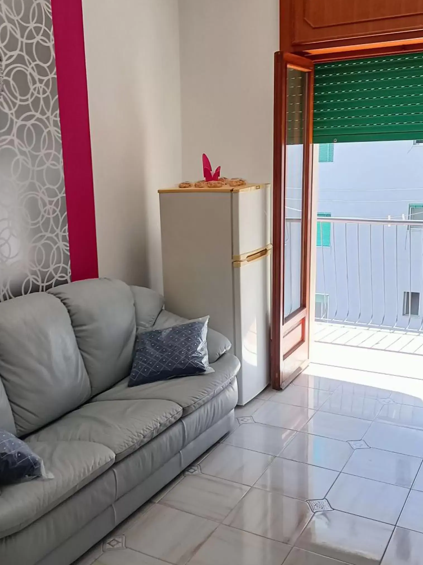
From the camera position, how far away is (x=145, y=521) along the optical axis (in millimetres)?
2836

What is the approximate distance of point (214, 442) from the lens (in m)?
3.51

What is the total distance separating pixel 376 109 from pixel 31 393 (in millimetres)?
3151

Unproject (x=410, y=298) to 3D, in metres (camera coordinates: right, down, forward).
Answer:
(1.79, 0.15, 5.75)

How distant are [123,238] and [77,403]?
1.33 m

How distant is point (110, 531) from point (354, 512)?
3.70 ft

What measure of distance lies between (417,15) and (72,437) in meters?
3.13

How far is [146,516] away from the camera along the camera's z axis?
9.43ft

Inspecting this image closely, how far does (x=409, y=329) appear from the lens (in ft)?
18.9

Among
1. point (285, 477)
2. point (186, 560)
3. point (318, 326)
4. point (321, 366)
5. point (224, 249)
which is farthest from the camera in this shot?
point (318, 326)

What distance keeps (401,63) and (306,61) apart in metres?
0.67

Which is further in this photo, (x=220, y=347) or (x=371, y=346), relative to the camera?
(x=371, y=346)

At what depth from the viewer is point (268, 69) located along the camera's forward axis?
4363 mm

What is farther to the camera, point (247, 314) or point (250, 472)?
point (247, 314)

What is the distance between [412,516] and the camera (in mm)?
2893

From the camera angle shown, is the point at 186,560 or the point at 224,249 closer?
the point at 186,560

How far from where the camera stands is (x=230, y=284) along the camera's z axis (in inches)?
152

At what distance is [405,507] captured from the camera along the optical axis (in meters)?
2.97

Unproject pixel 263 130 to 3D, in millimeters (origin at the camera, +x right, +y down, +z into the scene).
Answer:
(358, -1058, 4426)

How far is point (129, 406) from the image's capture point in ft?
10.0

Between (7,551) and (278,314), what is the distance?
8.17 ft

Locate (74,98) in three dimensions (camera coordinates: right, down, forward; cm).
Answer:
(-81, -108, 365)

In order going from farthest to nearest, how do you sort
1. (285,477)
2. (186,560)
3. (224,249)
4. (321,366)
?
(321,366) > (224,249) > (285,477) > (186,560)
